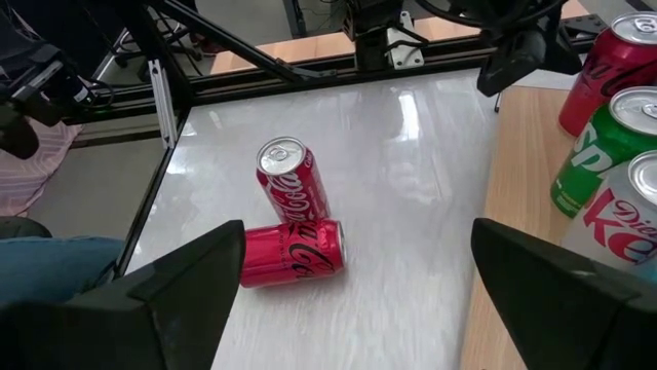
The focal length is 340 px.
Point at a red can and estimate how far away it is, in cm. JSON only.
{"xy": [285, 173], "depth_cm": 32.9}
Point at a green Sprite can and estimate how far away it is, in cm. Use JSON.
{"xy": [619, 134], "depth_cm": 25.3}
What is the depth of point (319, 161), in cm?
50.5
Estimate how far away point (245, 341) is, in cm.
36.6
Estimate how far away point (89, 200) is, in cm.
177.8
